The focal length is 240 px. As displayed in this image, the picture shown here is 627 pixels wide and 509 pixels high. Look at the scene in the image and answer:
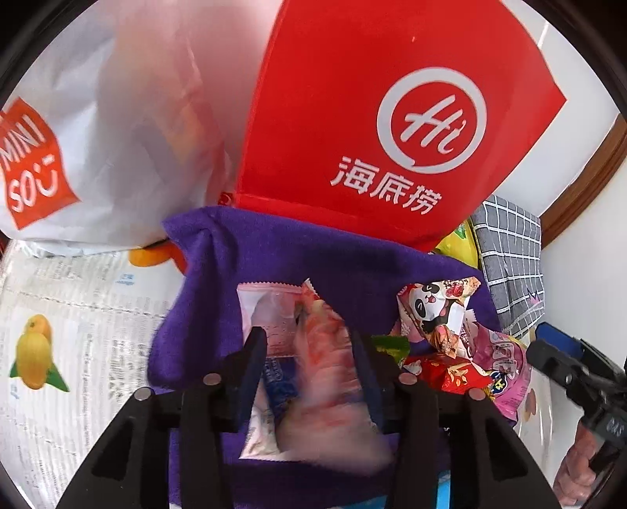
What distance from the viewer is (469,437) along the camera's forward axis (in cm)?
4.8

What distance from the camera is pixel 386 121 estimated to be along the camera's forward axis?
0.121 meters

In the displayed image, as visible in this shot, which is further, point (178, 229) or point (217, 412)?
point (178, 229)

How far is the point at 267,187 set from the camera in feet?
0.551

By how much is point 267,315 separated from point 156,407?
96 millimetres

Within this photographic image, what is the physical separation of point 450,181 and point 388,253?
90 millimetres

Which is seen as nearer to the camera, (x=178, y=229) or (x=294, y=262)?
(x=178, y=229)

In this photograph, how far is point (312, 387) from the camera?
0.374 feet

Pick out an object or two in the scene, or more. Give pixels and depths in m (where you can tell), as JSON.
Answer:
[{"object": "white shopping bag", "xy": [98, 157]}, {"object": "panda-print packet", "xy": [435, 305], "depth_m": 0.169}, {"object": "white packet", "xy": [267, 309], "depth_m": 0.155}, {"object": "purple cloth", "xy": [274, 243], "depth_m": 0.190}, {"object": "red paper bag", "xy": [353, 118], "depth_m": 0.120}]

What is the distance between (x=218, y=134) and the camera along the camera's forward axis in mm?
162

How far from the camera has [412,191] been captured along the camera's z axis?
0.172m

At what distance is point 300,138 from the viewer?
0.133 metres

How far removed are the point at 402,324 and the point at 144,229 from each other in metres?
0.221

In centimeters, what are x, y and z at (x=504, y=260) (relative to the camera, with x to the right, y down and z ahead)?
(30.4, -1.8, 28.4)

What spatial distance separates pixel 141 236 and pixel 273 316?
11.9 cm

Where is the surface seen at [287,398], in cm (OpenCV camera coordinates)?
(-1.1, 6.7, 11.5)

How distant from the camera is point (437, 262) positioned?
0.783 ft
